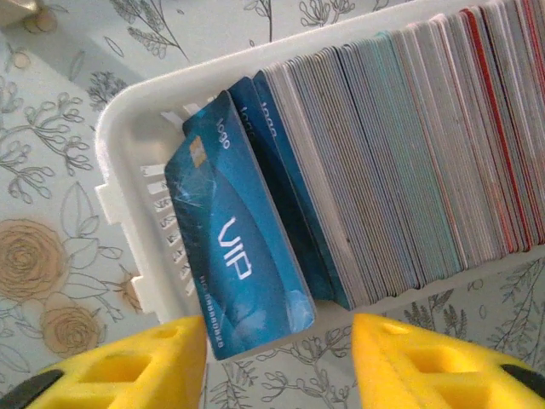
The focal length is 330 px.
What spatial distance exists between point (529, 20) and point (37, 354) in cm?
24.3

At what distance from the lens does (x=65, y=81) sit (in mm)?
146

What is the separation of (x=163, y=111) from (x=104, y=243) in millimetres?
77

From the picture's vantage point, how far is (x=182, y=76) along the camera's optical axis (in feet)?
0.366

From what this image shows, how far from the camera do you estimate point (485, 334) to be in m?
0.182

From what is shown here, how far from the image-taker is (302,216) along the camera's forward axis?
0.111 meters

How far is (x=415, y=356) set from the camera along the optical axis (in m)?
0.072

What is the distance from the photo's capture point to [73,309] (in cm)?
15.9

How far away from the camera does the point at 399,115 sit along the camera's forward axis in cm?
10.5

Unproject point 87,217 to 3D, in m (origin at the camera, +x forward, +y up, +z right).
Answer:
(0.154, -0.006, -0.088)

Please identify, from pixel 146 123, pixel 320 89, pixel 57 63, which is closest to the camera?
pixel 320 89

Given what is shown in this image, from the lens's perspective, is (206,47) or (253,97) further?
(206,47)

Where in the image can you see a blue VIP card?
[234,273]

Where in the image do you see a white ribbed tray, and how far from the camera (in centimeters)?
(128, 170), 11.6 centimeters

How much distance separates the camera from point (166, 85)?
11.1 cm

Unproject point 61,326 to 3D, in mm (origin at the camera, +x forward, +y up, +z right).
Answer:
(159, -59, -103)

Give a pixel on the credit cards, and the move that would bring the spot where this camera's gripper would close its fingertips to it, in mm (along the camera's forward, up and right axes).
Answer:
(409,153), offset (13, 52, 42)

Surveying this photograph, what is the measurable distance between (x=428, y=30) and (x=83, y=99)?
142 mm

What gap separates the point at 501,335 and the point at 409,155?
144 millimetres

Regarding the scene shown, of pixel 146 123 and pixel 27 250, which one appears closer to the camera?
pixel 146 123
